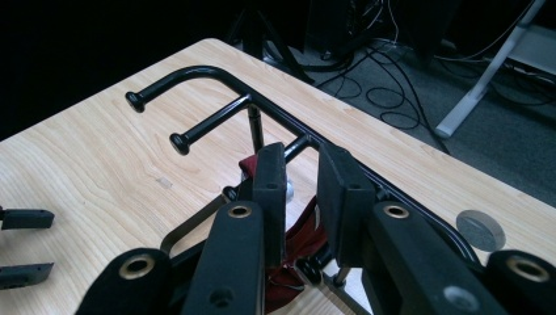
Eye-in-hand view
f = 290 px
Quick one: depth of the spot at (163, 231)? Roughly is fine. 12 in.
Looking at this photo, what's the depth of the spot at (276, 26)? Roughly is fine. 59 in.
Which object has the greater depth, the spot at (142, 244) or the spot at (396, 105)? The spot at (396, 105).
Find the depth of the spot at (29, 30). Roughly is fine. 28 in.
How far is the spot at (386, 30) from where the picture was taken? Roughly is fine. 67 in.
